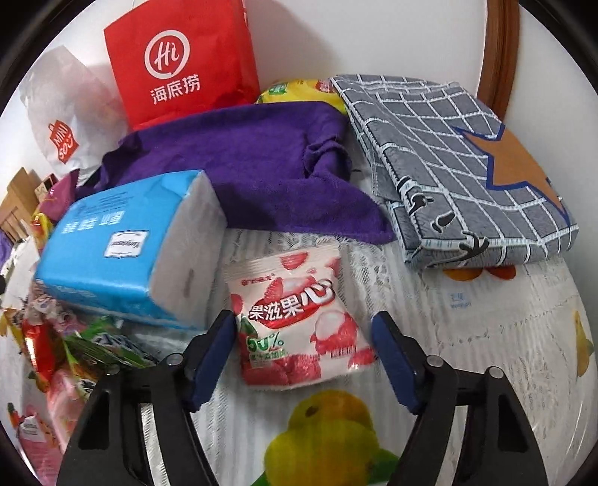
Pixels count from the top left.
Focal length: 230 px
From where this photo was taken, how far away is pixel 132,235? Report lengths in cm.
approximately 8.8 cm

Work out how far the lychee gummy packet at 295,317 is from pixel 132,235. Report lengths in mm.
approximately 88 mm

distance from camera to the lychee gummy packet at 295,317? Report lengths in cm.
approximately 10.5 cm

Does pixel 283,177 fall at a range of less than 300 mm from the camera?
yes

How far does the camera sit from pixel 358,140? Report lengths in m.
approximately 0.234 m

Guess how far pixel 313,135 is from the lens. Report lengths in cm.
approximately 21.0 cm

